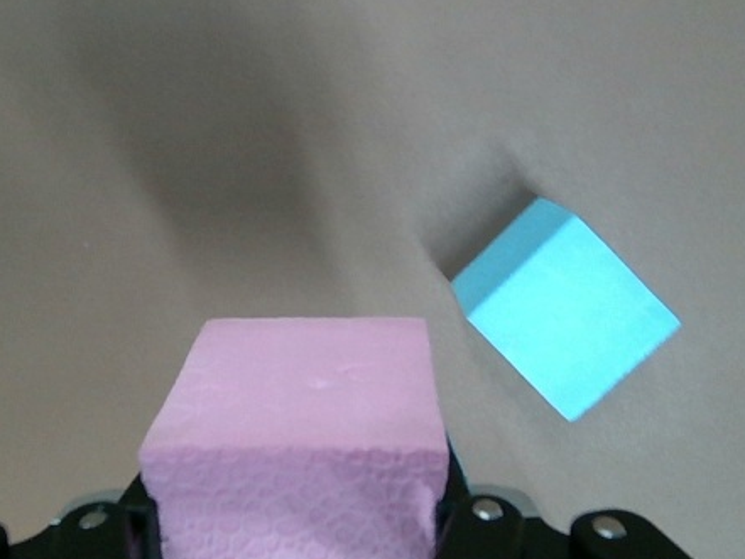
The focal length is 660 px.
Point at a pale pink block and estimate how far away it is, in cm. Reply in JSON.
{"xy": [293, 458], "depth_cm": 11.8}
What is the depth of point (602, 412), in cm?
31.7
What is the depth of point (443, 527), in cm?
12.1
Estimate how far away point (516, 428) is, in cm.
32.1
